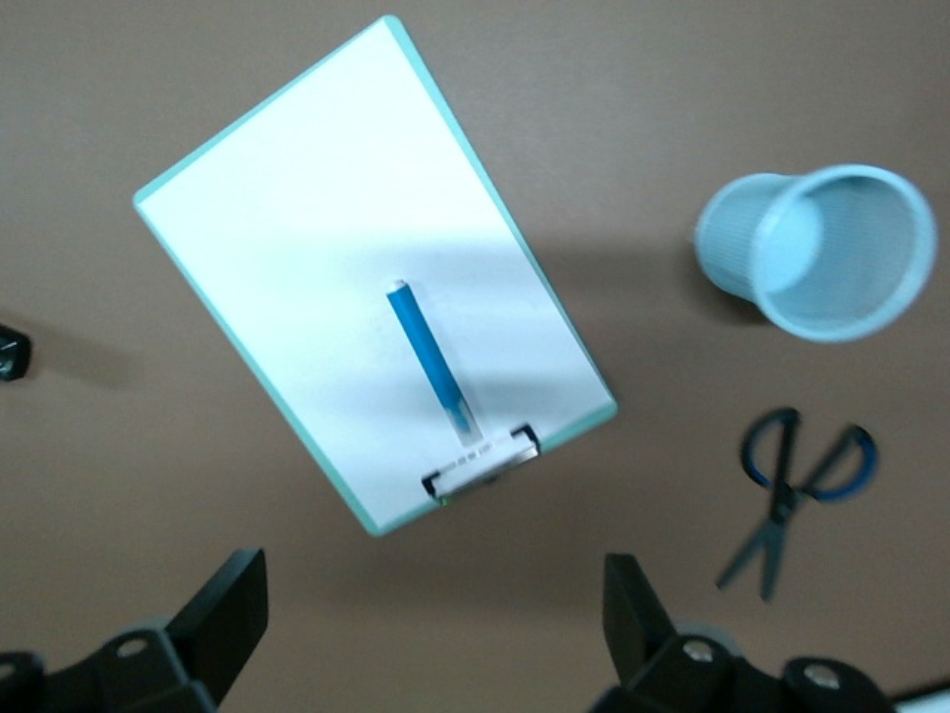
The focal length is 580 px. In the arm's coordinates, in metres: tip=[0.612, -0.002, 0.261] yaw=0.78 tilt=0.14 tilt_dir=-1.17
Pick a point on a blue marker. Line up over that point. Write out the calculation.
Blue marker: at (401, 296)
Spot straight below the gripper: (479, 352)
Gap right in the image ≈ -0.052 m
Gap up in the image ≈ 0.043 m
Image right, in the arm's axes = (cos(yaw), sin(yaw)) = (cos(0.78), sin(0.78)) = (0.711, 0.703)
Image up, in the arm's axes = (-sin(yaw), cos(yaw)) = (-0.703, 0.711)
Move = gap right · image right + gap up · image up = -0.052 · (0.711, 0.703) + 0.043 · (-0.703, 0.711) = (-0.067, -0.006) m
New position = tip + move = (0.612, -0.002) + (-0.067, -0.006) = (0.545, -0.008) m
Length of the move = √((-0.067)² + (-0.006)²) = 0.067 m
Lined up already (within 0.02 m)? 0.067 ≥ 0.02, so no
